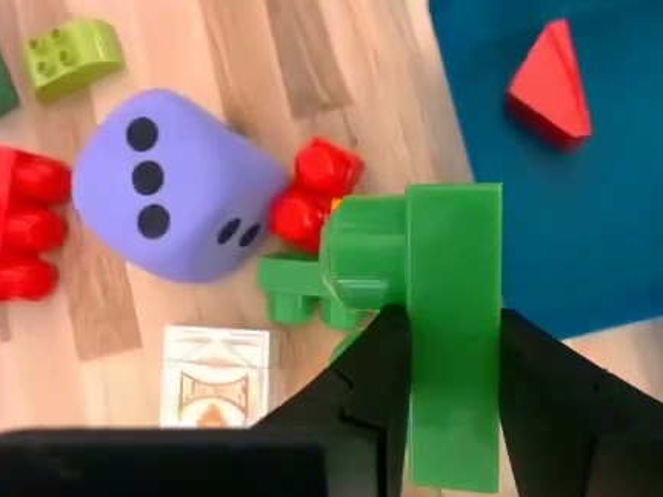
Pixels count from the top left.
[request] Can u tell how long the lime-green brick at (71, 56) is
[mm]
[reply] I'd put the lime-green brick at (71, 56) at 59 millimetres.
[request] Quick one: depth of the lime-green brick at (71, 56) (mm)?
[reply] Looks like 313 millimetres.
